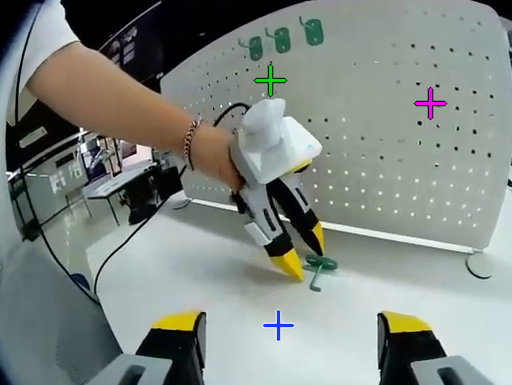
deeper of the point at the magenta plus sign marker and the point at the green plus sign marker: The point at the green plus sign marker
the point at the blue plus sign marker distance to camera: 19.0 cm
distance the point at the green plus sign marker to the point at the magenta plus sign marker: 23.5 cm
